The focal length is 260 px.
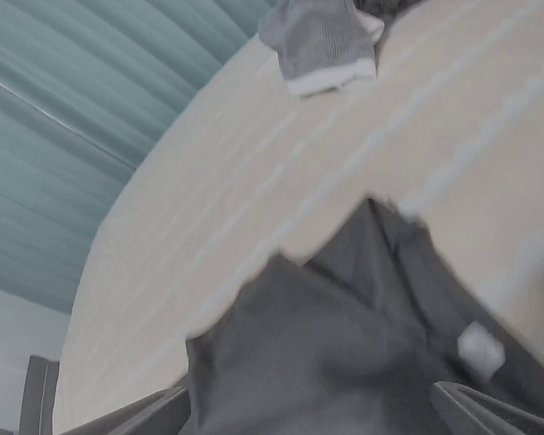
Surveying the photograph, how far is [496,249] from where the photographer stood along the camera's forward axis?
0.356ft

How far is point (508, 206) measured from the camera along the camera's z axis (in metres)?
0.113

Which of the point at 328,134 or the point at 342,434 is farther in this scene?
the point at 328,134

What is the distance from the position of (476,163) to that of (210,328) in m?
0.255

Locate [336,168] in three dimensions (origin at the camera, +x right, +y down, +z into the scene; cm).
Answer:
(5.6, -4.4, 22.9)

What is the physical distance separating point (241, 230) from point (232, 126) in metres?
0.273

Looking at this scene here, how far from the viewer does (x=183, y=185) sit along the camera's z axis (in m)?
0.508

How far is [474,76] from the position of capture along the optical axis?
17.3 cm

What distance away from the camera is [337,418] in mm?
115

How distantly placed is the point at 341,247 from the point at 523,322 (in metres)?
0.118

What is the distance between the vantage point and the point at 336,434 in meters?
0.110

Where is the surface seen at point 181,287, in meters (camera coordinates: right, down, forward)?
(-0.115, 0.085, 0.318)

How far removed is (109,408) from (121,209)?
82.9cm

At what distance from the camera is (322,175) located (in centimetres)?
23.8

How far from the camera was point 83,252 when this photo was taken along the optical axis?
1.797 m

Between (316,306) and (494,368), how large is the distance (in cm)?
10.9

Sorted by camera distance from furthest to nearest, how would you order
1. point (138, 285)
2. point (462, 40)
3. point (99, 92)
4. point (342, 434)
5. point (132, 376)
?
1. point (99, 92)
2. point (138, 285)
3. point (132, 376)
4. point (462, 40)
5. point (342, 434)

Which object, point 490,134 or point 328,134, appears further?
point 328,134

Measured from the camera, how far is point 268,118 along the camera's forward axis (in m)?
0.392

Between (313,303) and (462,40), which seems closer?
(313,303)

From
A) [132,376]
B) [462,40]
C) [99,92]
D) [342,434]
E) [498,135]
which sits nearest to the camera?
[342,434]

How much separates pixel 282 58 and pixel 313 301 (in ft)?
1.071

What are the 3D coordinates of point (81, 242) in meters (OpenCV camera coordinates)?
(-1.409, 0.136, 1.740)
